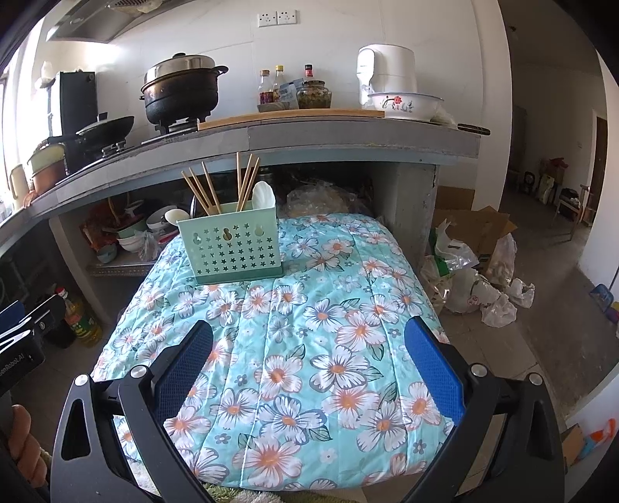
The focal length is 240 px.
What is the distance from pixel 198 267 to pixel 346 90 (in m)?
0.952

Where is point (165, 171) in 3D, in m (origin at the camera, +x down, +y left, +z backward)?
(-0.222, 0.377, -0.524)

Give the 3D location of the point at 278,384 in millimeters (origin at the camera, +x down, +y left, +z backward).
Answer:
(165, 37, -273)

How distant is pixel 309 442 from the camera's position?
198 mm

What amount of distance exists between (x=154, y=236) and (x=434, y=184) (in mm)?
971

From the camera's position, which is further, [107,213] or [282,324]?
[107,213]

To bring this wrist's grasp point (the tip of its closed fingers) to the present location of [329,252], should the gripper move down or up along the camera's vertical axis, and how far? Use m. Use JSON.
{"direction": "up", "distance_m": 0.043}

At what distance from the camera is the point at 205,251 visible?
16.37 inches

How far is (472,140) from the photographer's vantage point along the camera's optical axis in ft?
1.556

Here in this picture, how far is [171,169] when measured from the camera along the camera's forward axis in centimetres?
51.8

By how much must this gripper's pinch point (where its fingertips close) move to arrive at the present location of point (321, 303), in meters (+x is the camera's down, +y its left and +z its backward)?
(0.041, -0.022, -0.253)

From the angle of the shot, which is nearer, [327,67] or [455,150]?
[455,150]

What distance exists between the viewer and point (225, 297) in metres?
0.412

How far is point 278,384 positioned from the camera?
272 mm

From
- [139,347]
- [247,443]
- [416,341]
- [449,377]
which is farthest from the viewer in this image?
[139,347]

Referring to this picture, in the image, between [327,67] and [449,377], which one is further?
[327,67]

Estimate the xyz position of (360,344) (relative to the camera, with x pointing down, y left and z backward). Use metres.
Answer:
(0.123, -0.074, -0.309)

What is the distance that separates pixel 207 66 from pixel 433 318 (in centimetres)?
94.1

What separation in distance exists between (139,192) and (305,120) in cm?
112.7

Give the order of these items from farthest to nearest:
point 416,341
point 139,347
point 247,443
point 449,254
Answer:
1. point 449,254
2. point 139,347
3. point 247,443
4. point 416,341

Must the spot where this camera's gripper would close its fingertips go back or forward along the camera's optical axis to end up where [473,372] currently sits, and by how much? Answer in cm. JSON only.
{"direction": "back", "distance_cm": 6.7}

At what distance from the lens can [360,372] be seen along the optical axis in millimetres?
276

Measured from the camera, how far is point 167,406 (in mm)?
63

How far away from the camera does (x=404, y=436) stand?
0.626ft

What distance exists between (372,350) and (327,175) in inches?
32.61

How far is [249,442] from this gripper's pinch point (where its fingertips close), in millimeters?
194

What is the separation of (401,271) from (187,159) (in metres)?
0.546
